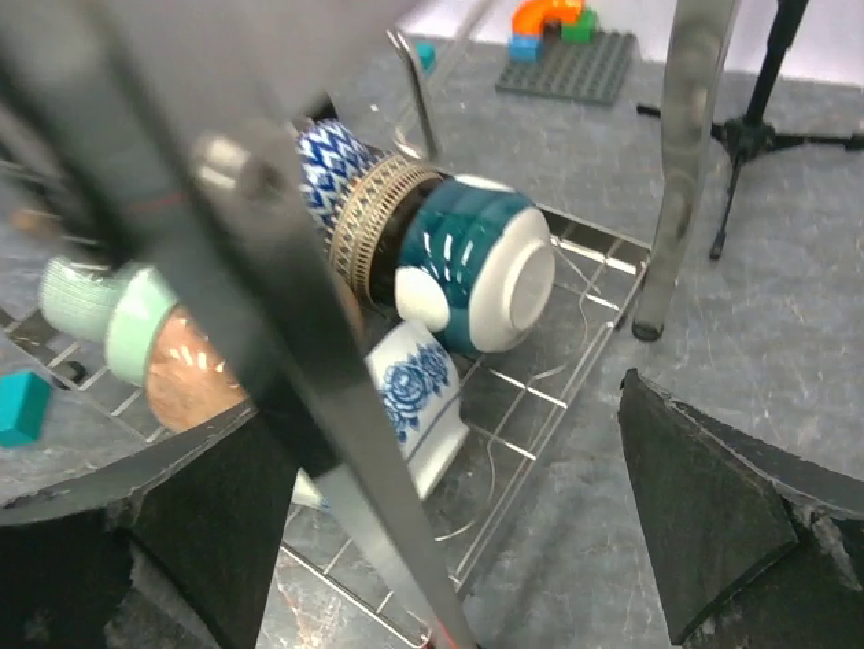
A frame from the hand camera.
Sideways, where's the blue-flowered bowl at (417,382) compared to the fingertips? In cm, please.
2.4 cm to the left
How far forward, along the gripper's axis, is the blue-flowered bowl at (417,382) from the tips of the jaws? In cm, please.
8.9 cm
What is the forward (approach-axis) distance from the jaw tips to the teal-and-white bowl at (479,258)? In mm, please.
140 mm
